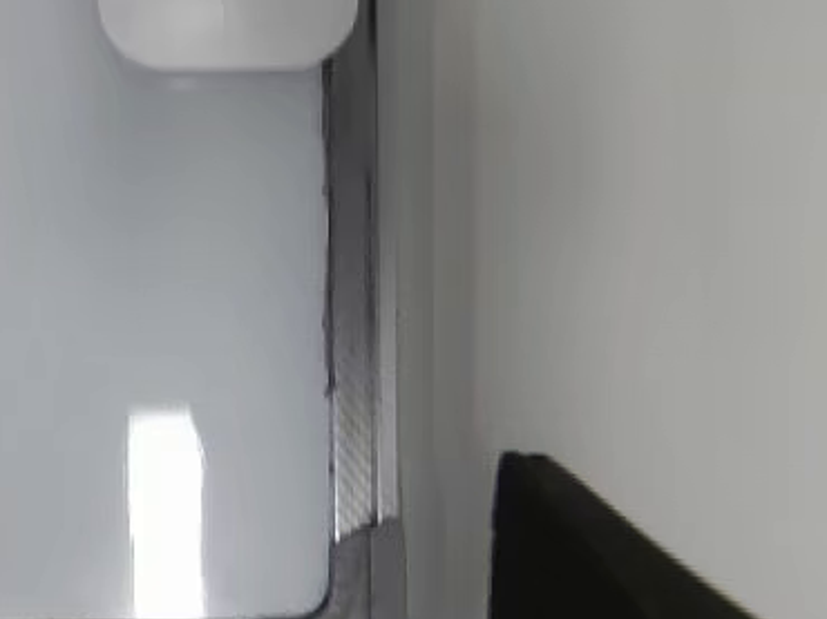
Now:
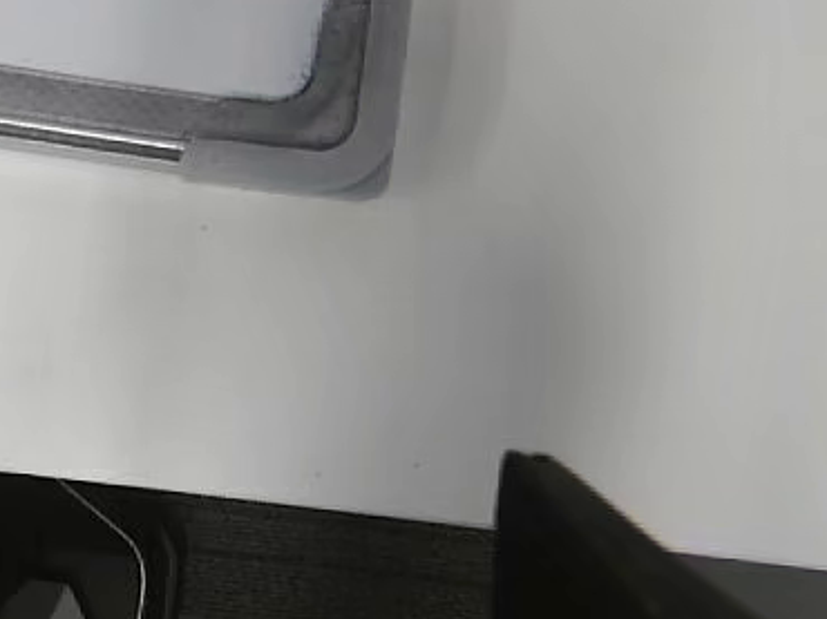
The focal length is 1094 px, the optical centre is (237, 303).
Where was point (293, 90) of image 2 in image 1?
[314, 605]
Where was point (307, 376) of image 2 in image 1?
out of view
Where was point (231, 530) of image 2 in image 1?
hidden
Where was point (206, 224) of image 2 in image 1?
out of view
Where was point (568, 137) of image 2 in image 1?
hidden
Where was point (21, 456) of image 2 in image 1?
out of view
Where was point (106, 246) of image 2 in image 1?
out of view
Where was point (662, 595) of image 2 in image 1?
on the gripper
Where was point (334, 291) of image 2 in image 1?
out of view
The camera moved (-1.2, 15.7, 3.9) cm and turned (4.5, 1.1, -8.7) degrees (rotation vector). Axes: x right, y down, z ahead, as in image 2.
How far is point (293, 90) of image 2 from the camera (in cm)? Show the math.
Same point in image 1: (314, 605)
Lens distortion: small
Without the rotation = (314, 605) rotated by (-4.5, -1.1, 8.7) degrees = (240, 706)
Disparity in y = 706 − 90 = 616 px
Pixels from centre = 706 − 303 = 403 px
Depth = (focal length × move down − pixels from centre × move ahead) ÷ disparity = (1094 × 15.7 − 403 × 3.9) ÷ 616 = (17175.8 − 1571.7) ÷ 616 = 15604.1 ÷ 616 = 25.3 cm
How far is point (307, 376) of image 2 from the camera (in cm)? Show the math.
Same point in image 1: out of view, so can't triangulate
Depth by eye ≈ 26.2 cm
